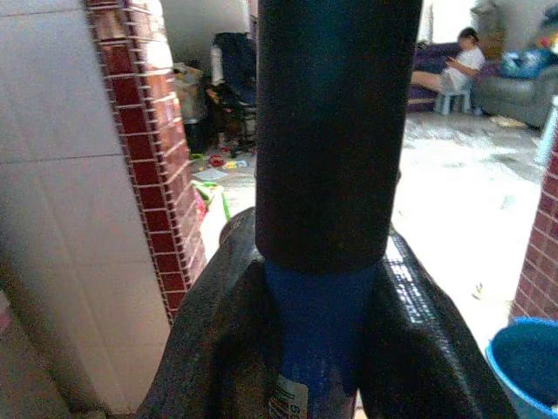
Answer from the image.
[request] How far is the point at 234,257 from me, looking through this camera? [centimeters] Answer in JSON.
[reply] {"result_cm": 6.6}
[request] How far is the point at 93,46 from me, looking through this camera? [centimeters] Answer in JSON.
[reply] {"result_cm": 57.2}
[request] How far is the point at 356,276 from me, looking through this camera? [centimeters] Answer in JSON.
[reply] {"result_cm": 6.1}
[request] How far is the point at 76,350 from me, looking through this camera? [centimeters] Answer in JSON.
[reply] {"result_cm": 86.7}
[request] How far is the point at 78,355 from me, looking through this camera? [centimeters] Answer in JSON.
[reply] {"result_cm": 87.3}
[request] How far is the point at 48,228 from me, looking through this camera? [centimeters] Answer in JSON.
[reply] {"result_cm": 72.7}
